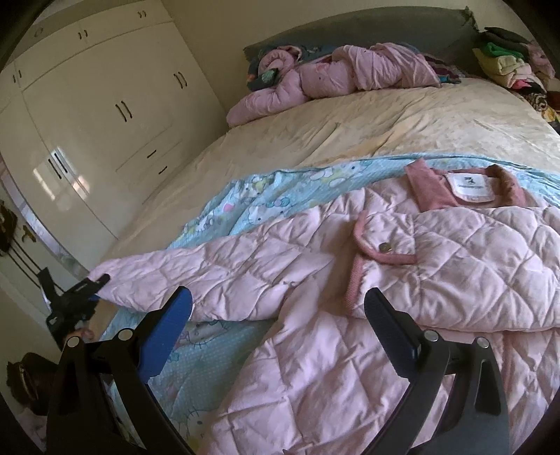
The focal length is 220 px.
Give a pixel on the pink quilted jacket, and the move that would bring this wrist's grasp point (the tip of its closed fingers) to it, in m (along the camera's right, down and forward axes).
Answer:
[455,259], offset (0.178, -0.007, 0.031)

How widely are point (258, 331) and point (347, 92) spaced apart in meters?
1.19

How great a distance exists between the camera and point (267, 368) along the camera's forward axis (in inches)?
7.47

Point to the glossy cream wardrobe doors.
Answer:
(102, 116)

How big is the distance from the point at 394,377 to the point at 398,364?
12.2 cm

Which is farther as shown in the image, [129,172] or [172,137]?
[172,137]

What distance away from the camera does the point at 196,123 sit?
2.03 m

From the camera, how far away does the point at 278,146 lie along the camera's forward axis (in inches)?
28.42

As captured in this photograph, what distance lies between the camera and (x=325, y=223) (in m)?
0.31

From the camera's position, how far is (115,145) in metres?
1.34

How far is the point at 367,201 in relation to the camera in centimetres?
30.4

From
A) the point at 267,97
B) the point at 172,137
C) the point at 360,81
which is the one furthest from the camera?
the point at 172,137

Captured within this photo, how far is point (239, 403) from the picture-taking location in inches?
6.54

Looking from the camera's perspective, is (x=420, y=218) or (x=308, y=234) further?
(x=308, y=234)

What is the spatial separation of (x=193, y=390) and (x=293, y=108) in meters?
1.29

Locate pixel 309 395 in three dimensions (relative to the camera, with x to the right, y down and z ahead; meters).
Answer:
(0.030, 0.156, 0.158)

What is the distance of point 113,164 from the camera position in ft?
4.47

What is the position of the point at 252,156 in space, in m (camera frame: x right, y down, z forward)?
(-0.095, -0.269, 0.745)

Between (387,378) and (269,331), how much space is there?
0.477 ft
